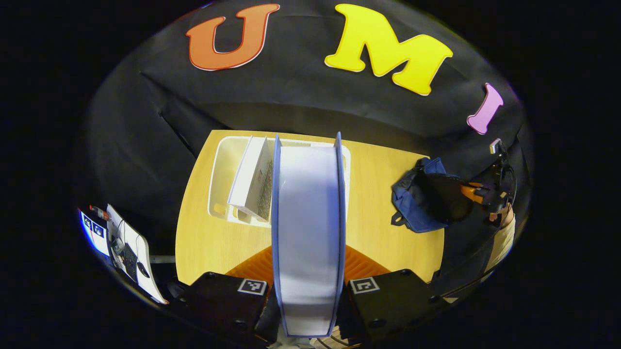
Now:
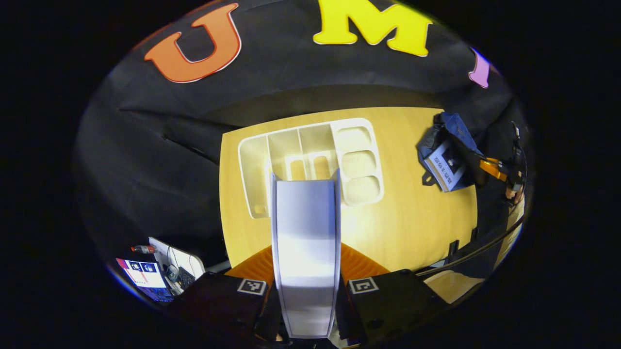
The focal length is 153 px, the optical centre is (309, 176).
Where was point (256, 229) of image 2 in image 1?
[211, 226]
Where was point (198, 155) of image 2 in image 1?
[182, 143]
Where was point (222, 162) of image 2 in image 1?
[200, 156]
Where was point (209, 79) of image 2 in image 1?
[222, 73]
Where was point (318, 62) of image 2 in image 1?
[320, 85]
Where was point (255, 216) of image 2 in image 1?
[213, 214]
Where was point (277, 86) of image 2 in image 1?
[276, 98]
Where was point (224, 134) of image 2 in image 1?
[213, 131]
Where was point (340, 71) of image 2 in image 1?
[337, 98]
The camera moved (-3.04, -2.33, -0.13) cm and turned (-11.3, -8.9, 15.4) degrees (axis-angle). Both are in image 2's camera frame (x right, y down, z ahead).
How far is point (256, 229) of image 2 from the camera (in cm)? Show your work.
Match in image 1: (211, 226)
Lens distortion: too large to triangulate
Depth by eye: about 49.8 cm
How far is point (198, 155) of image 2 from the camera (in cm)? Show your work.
Match in image 1: (182, 143)
Lens distortion: too large to triangulate
Depth by eye: about 72.4 cm
